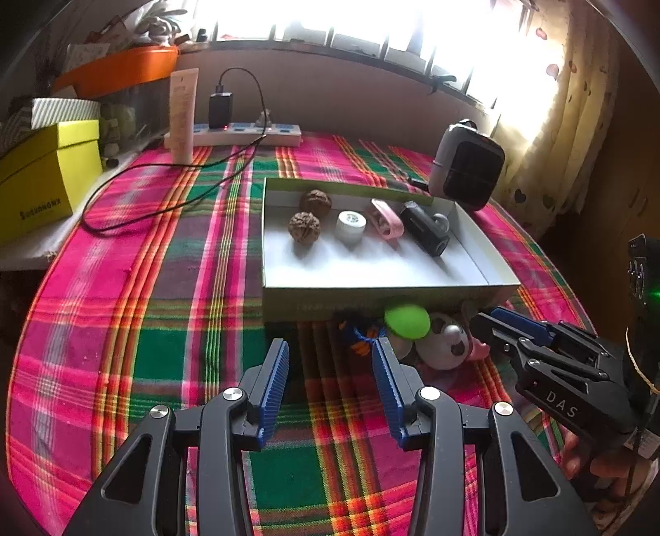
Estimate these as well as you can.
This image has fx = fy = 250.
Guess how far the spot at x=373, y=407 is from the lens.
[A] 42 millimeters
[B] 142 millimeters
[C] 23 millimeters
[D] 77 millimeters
B
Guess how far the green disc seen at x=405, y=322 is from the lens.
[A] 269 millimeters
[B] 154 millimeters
B
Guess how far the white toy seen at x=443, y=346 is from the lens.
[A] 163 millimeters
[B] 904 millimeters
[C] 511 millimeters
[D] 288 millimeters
A
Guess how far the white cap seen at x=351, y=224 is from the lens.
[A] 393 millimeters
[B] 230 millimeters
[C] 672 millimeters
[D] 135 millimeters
B
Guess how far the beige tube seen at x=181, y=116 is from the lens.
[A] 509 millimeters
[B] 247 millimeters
B
